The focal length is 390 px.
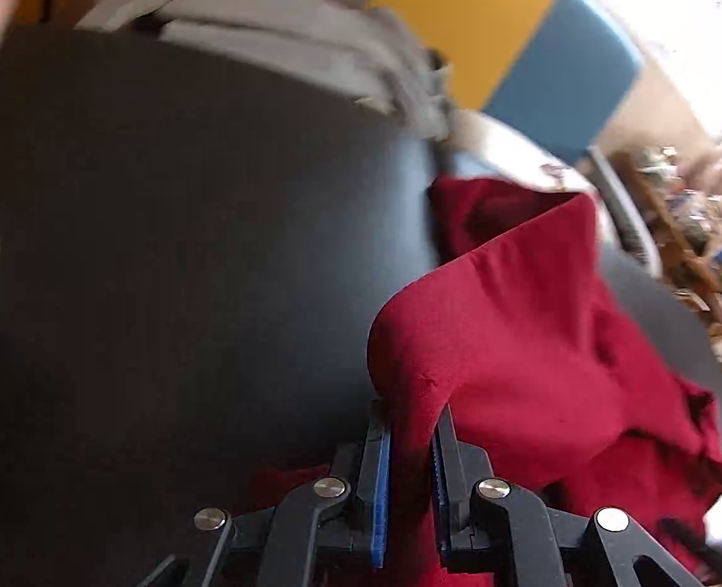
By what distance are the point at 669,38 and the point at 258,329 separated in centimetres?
165.2

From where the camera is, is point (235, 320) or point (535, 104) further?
point (535, 104)

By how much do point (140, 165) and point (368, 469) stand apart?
0.254 meters

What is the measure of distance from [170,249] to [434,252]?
0.690 feet

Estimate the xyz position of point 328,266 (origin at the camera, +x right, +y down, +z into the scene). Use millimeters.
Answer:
(-22, -18, 261)

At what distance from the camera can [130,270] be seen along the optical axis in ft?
0.628

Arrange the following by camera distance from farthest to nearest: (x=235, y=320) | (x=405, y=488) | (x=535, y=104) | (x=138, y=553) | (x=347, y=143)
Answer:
(x=535, y=104) > (x=347, y=143) > (x=235, y=320) > (x=138, y=553) > (x=405, y=488)

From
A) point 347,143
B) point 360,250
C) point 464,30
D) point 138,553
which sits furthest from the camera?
point 464,30

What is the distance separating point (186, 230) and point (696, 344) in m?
0.987

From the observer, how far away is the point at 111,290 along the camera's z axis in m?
0.180

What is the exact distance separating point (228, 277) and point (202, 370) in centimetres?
6.0

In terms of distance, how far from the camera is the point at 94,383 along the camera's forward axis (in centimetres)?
15.1

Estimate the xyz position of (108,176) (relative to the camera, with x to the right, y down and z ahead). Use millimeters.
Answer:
(-174, -80, 214)

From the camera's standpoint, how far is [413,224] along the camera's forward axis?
1.090 feet

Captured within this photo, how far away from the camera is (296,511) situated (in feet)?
0.225

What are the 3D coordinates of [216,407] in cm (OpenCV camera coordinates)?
(-7.2, 5.5, 17.5)

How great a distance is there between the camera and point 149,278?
7.67 inches

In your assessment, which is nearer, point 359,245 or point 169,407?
point 169,407

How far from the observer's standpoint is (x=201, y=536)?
0.060 metres

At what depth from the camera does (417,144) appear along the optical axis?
428mm

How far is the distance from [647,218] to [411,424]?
57.28 inches

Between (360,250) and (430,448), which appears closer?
(430,448)

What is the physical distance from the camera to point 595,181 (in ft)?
2.999
